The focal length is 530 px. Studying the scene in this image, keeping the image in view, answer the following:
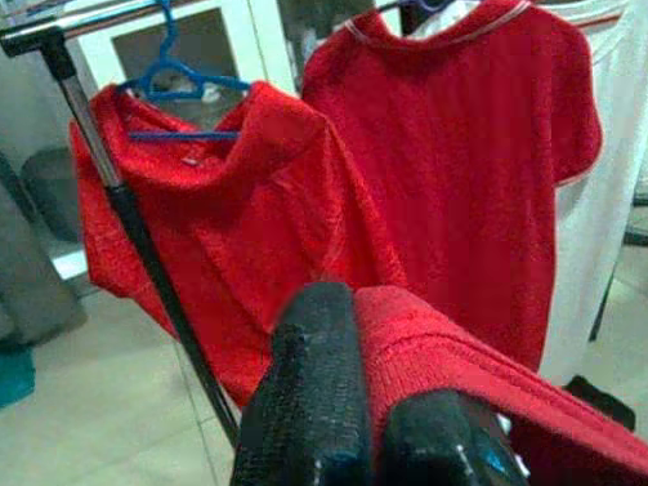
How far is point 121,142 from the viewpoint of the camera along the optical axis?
571 mm

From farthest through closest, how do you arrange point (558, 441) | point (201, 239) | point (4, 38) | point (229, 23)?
point (229, 23) > point (201, 239) > point (4, 38) > point (558, 441)

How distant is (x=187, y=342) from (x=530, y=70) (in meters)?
0.544

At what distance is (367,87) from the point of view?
0.703 meters

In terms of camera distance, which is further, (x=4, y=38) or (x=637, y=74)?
(x=637, y=74)

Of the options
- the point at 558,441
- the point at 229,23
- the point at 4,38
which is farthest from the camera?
the point at 229,23

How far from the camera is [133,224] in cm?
56.9

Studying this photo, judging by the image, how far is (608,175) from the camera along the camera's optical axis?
742mm

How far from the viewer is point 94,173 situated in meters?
0.588

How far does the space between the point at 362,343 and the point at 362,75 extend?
66.7 cm

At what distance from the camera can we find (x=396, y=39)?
2.142ft

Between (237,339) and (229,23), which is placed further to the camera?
(229,23)

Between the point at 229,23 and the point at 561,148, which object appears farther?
the point at 229,23

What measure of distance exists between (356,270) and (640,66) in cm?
44.4

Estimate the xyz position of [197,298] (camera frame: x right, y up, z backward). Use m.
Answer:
(-0.163, -0.071, -0.665)

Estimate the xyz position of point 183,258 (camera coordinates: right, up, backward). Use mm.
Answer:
(-171, -19, -630)

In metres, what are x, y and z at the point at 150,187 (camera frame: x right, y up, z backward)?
(-0.190, 0.060, -0.566)

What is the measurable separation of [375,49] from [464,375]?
25.89 inches

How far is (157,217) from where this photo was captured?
589 millimetres

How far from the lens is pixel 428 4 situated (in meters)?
0.647

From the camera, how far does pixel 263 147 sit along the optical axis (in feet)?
1.719

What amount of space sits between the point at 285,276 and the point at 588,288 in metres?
0.515

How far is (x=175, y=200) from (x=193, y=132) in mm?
77
